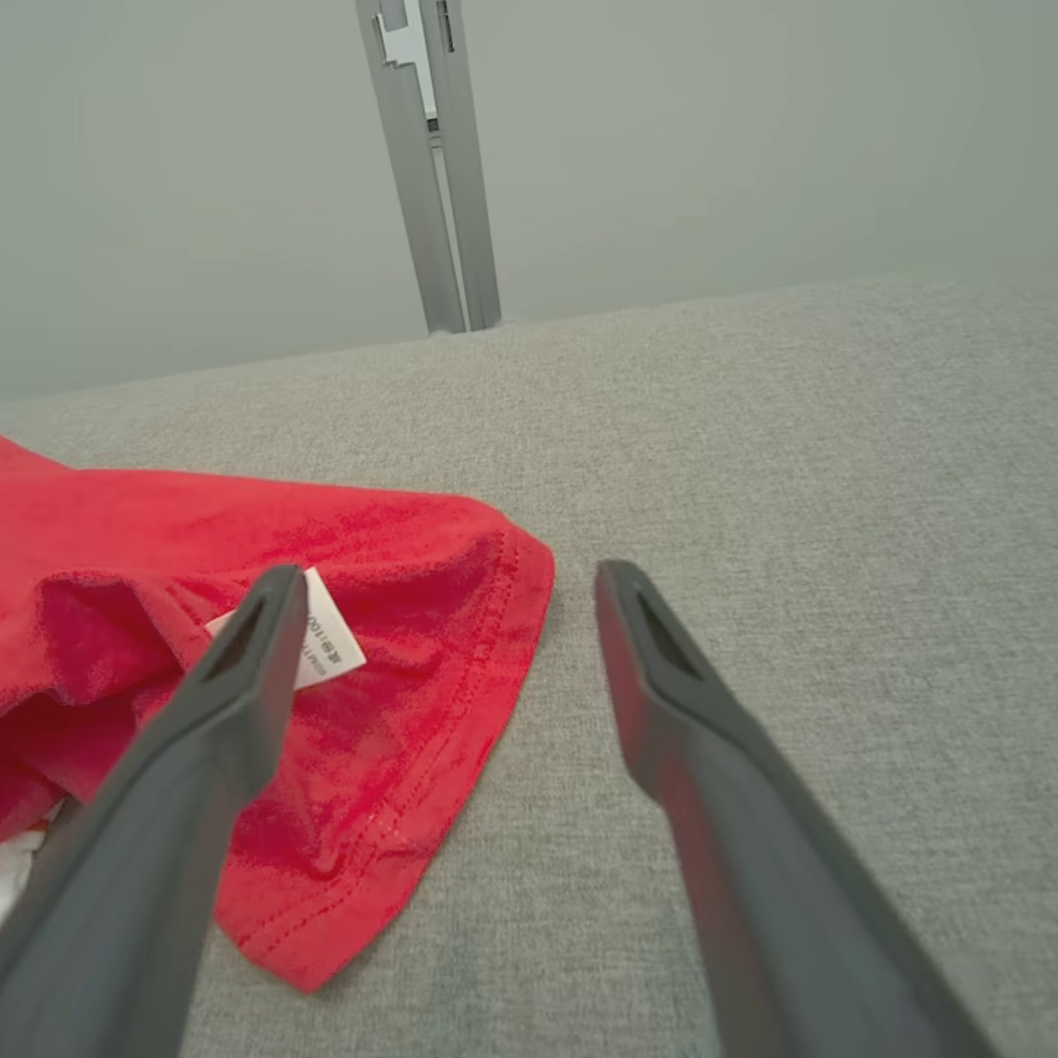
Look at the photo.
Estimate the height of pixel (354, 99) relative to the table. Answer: 7.0 centimetres.
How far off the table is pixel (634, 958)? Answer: 0.0 centimetres.
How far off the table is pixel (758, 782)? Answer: 9.9 centimetres.
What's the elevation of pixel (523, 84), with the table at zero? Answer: 5.7 centimetres.
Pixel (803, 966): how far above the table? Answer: 10.1 centimetres.
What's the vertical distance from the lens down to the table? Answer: 16.9 centimetres.
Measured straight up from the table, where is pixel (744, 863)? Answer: 10.0 centimetres.
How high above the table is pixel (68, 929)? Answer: 11.4 centimetres.
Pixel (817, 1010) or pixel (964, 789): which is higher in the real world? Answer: Pixel (817, 1010).
